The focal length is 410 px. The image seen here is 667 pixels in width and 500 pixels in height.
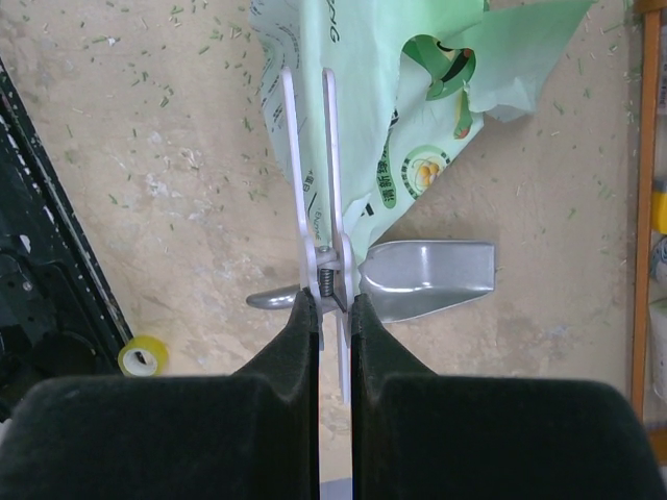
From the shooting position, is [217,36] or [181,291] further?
[181,291]

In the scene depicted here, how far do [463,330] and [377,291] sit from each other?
0.353 ft

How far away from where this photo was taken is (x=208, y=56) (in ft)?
1.132

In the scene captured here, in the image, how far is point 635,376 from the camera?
17.43 inches

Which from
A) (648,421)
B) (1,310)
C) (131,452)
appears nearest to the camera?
(131,452)

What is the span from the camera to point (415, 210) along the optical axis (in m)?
0.393

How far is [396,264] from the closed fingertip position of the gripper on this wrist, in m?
0.263

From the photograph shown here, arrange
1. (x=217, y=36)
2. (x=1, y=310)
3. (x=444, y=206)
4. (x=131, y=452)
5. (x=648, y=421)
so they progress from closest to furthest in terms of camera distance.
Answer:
(x=131, y=452) < (x=217, y=36) < (x=444, y=206) < (x=1, y=310) < (x=648, y=421)

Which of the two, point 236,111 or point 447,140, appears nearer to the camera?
point 447,140

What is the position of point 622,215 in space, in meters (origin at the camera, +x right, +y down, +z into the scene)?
(0.275, -0.039, 0.394)

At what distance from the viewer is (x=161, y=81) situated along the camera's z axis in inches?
13.84

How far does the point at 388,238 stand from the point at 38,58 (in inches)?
13.57

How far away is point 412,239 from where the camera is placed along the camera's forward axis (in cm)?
40.3

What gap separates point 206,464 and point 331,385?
0.451 meters

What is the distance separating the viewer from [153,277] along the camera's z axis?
417 millimetres

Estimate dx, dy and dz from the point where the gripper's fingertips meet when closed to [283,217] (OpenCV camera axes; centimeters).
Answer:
(-5.3, -5.3, 24.5)

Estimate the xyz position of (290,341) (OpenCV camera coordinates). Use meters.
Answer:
(-0.012, 0.020, 0.097)

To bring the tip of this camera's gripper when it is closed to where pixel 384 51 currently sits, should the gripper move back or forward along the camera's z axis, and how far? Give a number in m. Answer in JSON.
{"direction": "forward", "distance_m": 0.025}

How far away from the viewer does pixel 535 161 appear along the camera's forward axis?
0.377 metres

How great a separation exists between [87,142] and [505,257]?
413 mm

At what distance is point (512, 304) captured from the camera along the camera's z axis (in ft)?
1.406

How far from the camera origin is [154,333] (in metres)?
0.440

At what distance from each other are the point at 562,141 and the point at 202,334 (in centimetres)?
40.5

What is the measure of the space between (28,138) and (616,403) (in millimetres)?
469

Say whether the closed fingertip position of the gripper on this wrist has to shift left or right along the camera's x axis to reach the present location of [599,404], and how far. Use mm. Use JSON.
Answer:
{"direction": "right", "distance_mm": 22}

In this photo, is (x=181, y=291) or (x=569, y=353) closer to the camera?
(x=181, y=291)

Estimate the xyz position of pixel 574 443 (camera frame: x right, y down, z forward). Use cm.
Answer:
(1.8, 1.4, 3.1)
